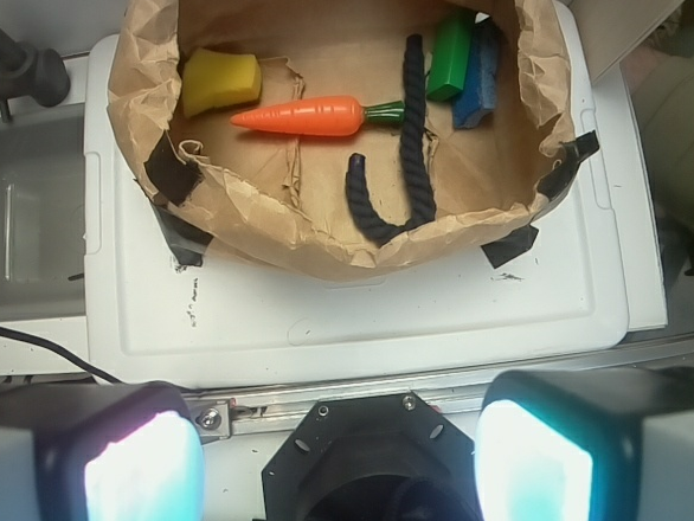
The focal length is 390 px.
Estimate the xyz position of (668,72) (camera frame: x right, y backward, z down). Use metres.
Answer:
(0.379, -0.435, -0.221)

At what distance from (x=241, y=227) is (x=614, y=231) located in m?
0.28

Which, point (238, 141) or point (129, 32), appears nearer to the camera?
point (129, 32)

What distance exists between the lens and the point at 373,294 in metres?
0.29

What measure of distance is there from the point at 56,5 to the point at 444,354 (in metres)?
0.40

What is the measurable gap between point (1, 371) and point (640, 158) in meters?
0.54

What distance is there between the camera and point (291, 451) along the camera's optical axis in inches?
10.10

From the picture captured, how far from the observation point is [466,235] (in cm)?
17.5

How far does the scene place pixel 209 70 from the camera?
27.4cm

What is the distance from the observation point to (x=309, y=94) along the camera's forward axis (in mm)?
306

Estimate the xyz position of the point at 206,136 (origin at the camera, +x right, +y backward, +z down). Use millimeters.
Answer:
(-108, -296, -96)

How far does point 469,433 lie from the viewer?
0.28 m

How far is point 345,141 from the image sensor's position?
30.3 centimetres

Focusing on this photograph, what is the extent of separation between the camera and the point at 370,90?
1.015ft

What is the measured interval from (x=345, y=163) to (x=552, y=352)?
0.684 ft

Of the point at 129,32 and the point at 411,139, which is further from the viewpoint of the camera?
the point at 411,139

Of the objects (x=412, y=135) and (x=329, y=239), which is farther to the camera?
(x=412, y=135)

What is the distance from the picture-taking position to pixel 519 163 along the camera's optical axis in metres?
0.29

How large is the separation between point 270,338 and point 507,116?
244 mm

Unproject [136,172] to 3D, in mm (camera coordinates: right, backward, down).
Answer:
(-104, -187, -44)

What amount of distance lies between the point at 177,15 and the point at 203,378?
0.763ft
